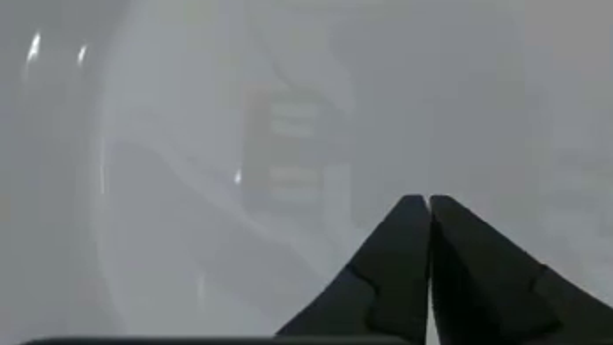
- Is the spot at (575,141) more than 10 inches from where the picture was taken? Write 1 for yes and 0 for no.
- 0
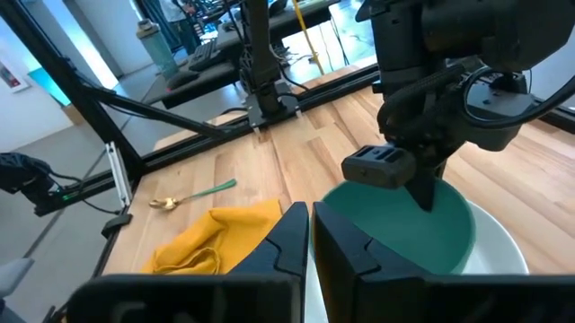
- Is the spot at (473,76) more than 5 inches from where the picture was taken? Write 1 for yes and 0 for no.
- 1
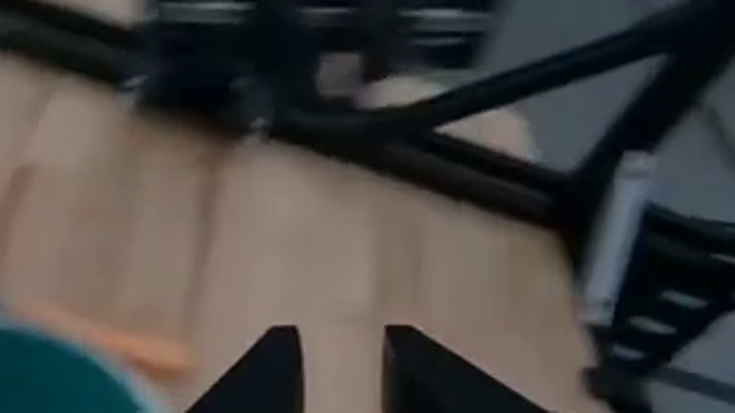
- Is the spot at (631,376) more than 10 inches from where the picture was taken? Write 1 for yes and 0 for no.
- 1
